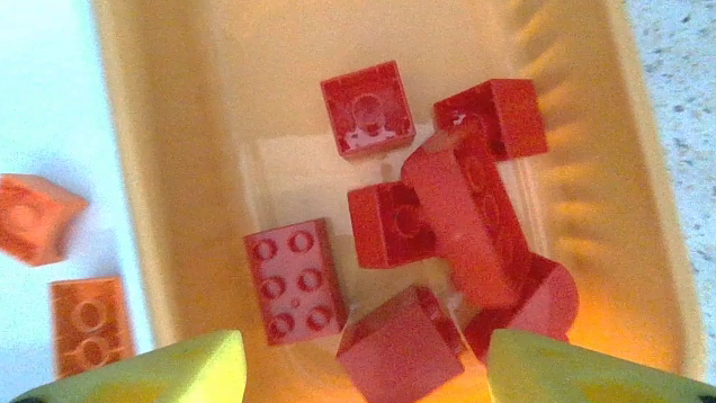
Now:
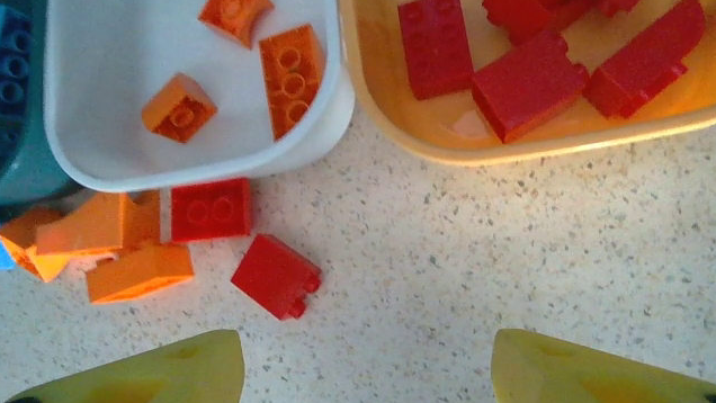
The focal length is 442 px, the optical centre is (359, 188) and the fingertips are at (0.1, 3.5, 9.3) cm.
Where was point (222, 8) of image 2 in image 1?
[9, 217]
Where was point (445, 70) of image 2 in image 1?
[309, 331]
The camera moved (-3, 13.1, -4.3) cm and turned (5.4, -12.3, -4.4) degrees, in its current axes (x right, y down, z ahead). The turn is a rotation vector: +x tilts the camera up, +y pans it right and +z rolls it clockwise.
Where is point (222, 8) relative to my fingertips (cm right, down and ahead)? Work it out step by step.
Match in image 1: (9, 217)
Lens distortion: small
With the camera's turn undone = (9, 217) rotated by (-5.4, 12.3, 4.4) degrees = (138, 232)
Disparity in y = 232 - 8 = 224 px
Pixels from centre = 232 - 188 = 44 px
Depth = (focal length * move down - pixels from centre * move ahead) / disparity = (442 * 13.1 - 44 * (-4.3)) / 224 = (5790.2 - (-189.2)) / 224 = 5979.4 / 224 = 26.7 cm
Right of the camera = (x - centre x) * depth / focal length = (222 - 359) * 26.7 / 442 = -8.3 cm
Down from the camera = (y - centre y) * depth / focal length = (8 - 188) * 26.7 / 442 = -10.9 cm
Offset = (right, down, depth) - fingertips = (-8.3, -10.9, 26.7) - (0.1, 3.5, 9.3) = (-8.4, -14.4, 17.4) cm
Is that point where the fingertips would close? no
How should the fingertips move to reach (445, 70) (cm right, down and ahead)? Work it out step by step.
Match in image 1: (309, 331)
Lens distortion: small
With the camera's turn undone = (309, 331) rotated by (-5.4, 12.3, 4.4) degrees = (391, 377)
Disparity in y = 377 - 70 = 307 px
Pixels from centre = 377 - 188 = 189 px
Depth = (focal length * move down - pixels from centre * move ahead) / disparity = (442 * 13.1 - 189 * (-4.3)) / 307 = (5790.2 - (-812.7)) / 307 = 6602.9 / 307 = 21.5 cm
Right of the camera = (x - centre x) * depth / focal length = (445 - 359) * 21.5 / 442 = 4.2 cm
Down from the camera = (y - centre y) * depth / focal length = (70 - 188) * 21.5 / 442 = -5.7 cm
Offset = (right, down, depth) - fingertips = (4.2, -5.7, 21.5) - (0.1, 3.5, 9.3) = (4.1, -9.2, 12.2) cm
Is that point where the fingertips would close? no
